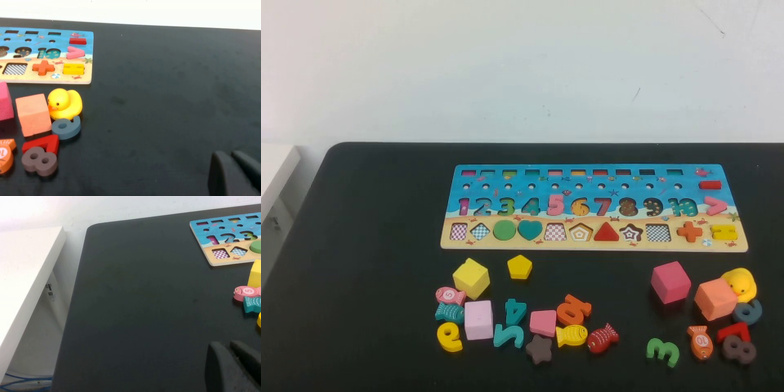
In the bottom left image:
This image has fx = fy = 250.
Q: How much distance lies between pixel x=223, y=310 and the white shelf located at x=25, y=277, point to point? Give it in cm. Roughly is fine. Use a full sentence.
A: A string stretched from pixel x=223, y=310 to the white shelf located at x=25, y=277 would measure 37 centimetres.
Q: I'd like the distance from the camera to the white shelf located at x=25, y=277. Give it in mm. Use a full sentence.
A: Looking through the camera, the white shelf located at x=25, y=277 is about 486 millimetres away.
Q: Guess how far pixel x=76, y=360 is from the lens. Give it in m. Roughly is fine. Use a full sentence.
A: Pixel x=76, y=360 appears at a camera distance of 0.33 metres.
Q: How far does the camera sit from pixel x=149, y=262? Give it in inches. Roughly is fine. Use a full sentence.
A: Measured from the camera, pixel x=149, y=262 is 19 inches away.
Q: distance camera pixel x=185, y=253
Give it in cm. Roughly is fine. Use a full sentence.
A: Seen from the camera, pixel x=185, y=253 lies at a depth of 51 centimetres.
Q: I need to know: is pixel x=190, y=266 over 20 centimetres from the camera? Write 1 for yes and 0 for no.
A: 1
